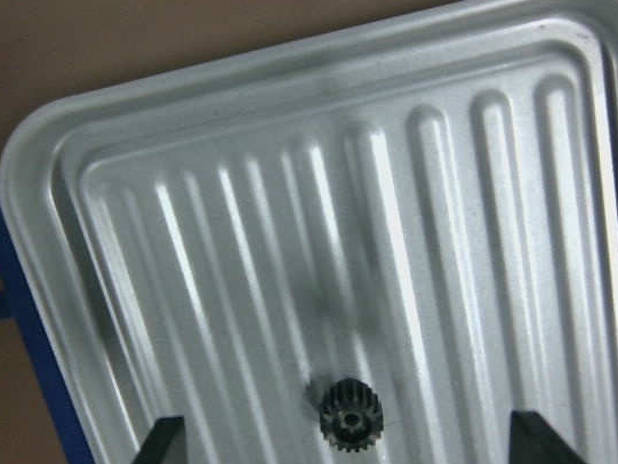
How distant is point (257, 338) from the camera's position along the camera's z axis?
0.18 metres

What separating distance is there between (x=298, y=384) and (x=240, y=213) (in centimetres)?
6.4

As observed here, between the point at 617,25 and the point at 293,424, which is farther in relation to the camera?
the point at 293,424

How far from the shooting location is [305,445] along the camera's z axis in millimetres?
192

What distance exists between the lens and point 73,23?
15.8cm

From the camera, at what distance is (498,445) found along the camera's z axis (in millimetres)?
194

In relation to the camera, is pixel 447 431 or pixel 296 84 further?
pixel 447 431

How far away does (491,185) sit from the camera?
17.1 centimetres

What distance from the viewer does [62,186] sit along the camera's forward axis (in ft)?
0.55

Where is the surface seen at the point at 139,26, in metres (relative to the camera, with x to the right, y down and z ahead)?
(-0.051, -0.061, 0.159)

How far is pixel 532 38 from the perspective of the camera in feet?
0.53

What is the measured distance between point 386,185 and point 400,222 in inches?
0.51

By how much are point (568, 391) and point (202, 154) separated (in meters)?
0.15

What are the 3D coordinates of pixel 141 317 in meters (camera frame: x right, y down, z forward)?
(-0.057, 0.029, 0.179)

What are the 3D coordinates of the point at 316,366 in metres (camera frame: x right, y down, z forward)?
(0.003, 0.047, 0.185)

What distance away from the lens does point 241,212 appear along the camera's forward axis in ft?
0.56

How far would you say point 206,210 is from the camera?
0.17 metres

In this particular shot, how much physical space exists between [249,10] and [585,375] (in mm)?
167

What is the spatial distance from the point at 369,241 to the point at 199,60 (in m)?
0.08

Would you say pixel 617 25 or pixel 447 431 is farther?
pixel 447 431

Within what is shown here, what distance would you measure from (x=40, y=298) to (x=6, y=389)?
1.85 inches
